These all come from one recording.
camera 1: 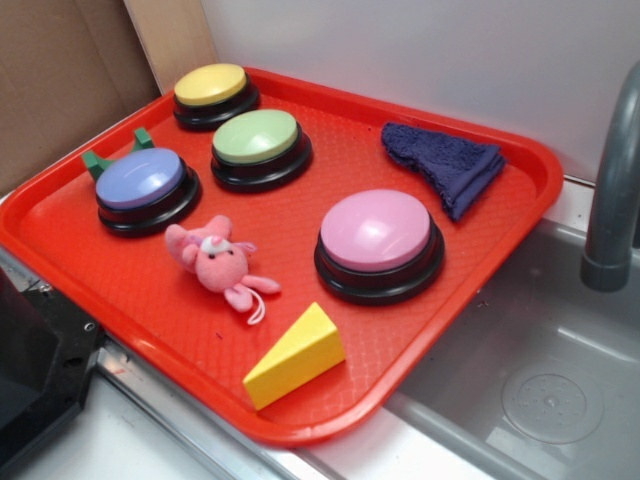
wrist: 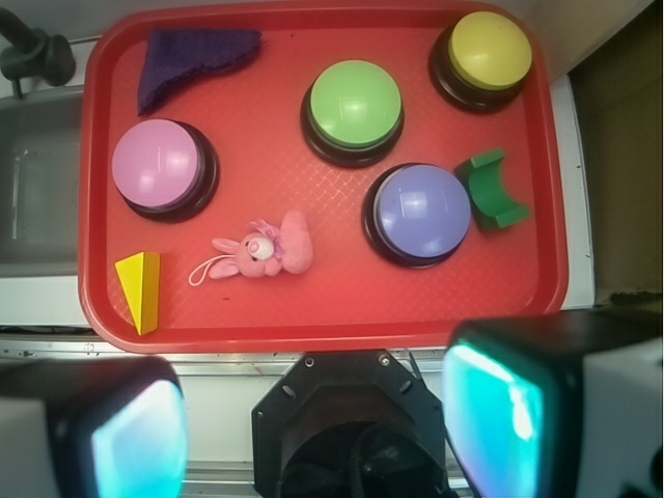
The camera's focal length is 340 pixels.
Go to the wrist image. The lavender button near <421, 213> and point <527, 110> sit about 15.6cm from each other.
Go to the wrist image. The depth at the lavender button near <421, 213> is 26.1cm.
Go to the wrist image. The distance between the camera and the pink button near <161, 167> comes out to 26.0cm.
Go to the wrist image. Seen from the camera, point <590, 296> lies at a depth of 30.4cm.
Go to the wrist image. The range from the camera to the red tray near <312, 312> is 29.2cm.
